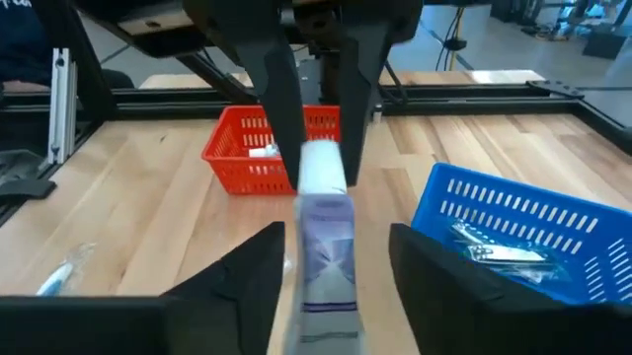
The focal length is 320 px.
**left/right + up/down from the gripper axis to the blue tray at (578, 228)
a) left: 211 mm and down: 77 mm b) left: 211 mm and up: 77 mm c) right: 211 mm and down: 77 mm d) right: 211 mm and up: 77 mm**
c

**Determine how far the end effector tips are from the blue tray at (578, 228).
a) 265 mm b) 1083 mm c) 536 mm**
a

